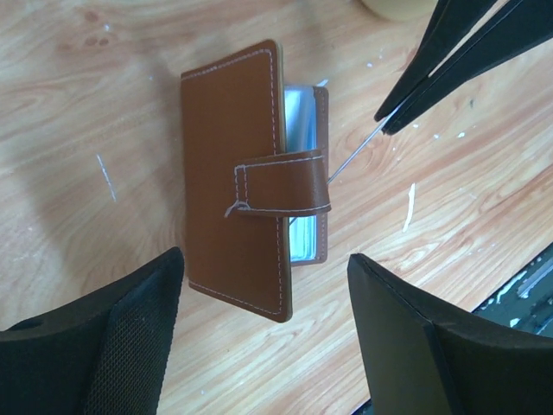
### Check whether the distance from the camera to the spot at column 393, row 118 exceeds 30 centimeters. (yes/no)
No.

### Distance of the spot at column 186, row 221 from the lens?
19.2 centimeters.

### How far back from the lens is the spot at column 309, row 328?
23.5 centimeters.

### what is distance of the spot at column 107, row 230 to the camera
17.8 centimeters.

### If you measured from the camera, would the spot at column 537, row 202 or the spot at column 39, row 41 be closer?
The spot at column 39, row 41.

